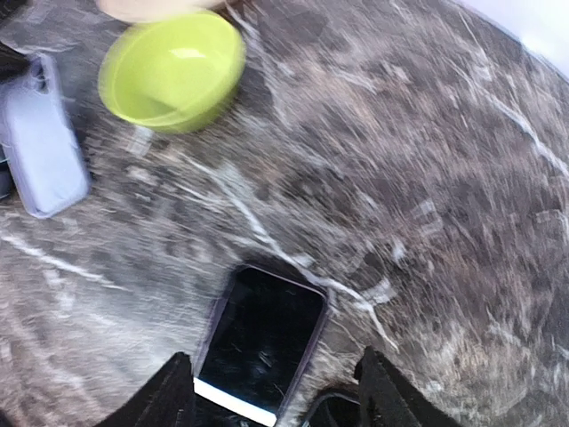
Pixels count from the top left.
- Would someone who claims the green bowl at pixel 171,73 lies right of the image centre be mistaken?
- yes
- Which direction, left or right, would you tug the green bowl at pixel 171,73 to get it farther from the middle of the image?
- left
